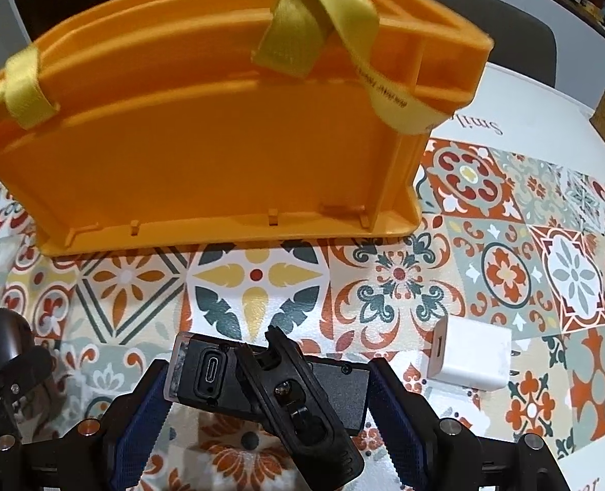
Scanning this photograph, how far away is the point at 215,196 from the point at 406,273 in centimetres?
13.0

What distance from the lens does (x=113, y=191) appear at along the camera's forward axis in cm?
16.4

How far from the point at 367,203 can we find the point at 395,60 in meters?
0.101

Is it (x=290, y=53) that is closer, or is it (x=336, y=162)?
(x=290, y=53)

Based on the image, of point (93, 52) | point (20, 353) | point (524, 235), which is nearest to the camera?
point (93, 52)

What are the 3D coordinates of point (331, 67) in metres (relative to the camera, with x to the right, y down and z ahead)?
(0.012, -0.067, 0.105)

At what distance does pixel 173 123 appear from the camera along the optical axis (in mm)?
124

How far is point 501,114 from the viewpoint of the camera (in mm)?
335

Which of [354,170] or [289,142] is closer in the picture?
[289,142]

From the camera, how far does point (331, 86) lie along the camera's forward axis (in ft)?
0.373

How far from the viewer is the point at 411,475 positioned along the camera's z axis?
0.201ft

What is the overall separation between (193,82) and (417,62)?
8.7 centimetres

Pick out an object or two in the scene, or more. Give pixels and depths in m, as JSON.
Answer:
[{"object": "white charger block", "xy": [472, 357], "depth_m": 0.147}]

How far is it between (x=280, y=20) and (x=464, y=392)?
0.667 feet

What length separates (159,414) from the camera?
0.081 metres

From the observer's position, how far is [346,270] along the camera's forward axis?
20.0 centimetres

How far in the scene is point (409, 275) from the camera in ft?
0.654

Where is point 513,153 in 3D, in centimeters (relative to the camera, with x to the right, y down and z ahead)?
(23.8, -11.0, 28.8)
